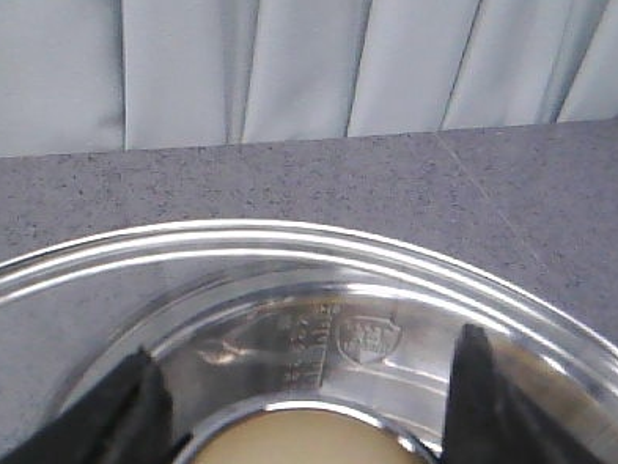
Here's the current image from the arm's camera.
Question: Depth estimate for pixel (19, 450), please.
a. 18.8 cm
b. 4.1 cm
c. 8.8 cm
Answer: c. 8.8 cm

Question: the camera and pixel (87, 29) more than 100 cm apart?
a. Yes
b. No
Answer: b. No

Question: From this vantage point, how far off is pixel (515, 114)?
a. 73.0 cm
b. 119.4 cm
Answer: a. 73.0 cm

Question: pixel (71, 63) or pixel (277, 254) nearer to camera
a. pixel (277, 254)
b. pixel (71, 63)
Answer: a. pixel (277, 254)

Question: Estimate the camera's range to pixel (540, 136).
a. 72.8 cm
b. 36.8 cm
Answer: a. 72.8 cm

